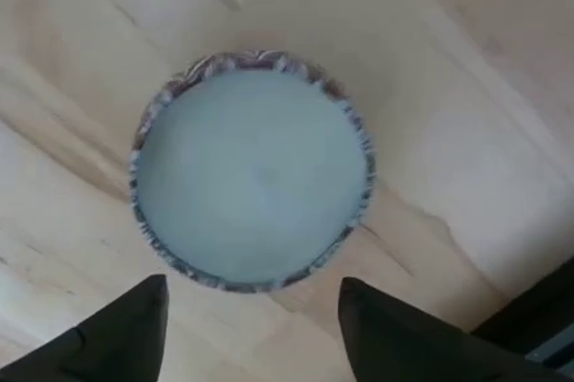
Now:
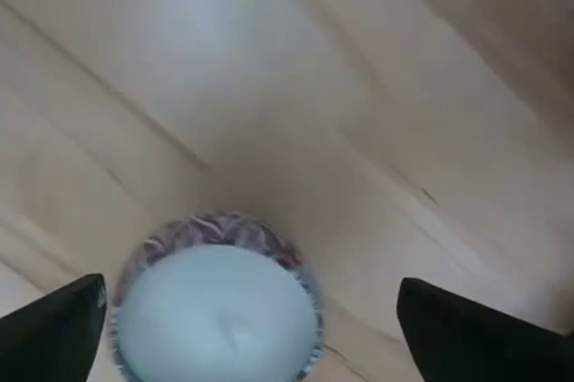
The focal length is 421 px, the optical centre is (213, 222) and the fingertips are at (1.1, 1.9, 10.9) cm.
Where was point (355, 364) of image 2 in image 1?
[386, 243]
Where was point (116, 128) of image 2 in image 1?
out of view
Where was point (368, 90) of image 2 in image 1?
out of view
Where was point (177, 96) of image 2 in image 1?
out of view
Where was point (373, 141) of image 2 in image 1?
out of view
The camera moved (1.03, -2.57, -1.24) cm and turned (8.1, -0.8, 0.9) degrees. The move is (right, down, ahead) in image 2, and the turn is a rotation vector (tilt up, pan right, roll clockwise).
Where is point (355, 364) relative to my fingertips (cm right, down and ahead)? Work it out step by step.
Same point in image 1: (386, 243)
Lens distortion: small
With the camera's turn undone = (386, 243) rotated by (-8.1, 0.8, -0.9) degrees = (397, 301)
Parallax in y = 301 - 364 = -63 px
Pixels from centre = 301 - 222 = 79 px
Depth = (focal length × move down - pixels from centre × move ahead) / parallax = (421 × (-2.57) - 79 × (-1.24)) / (-63) = (-1081.97 - (-97.96)) / (-63) = -984.01 / (-63) = 15.6 cm
Right of the camera = (x - centre x) × depth / focal length = (355 - 213) × 15.6 / 421 = 5.3 cm
Down from the camera = (y - centre y) × depth / focal length = (364 - 222) × 15.6 / 421 = 5.3 cm
Offset = (right, down, depth) - fingertips = (5.3, 5.3, 15.6) - (1.1, 1.9, 10.9) = (4.2, 3.4, 4.7) cm
Between the fingers? no
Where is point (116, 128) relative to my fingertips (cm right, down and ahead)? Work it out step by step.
Same point in image 1: out of view, so can't triangulate
Depth ≈ 13.5 cm
Right of the camera = (x - centre x) × depth / focal length = (116 - 213) × 13.5 / 421 = -3.1 cm
Down from the camera = (y - centre y) × depth / focal length = (128 - 222) × 13.5 / 421 = -3.0 cm
Offset = (right, down, depth) - fingertips = (-3.1, -3.0, 13.5) - (1.1, 1.9, 10.9) = (-4.2, -4.9, 2.6) cm
Between the fingers? no
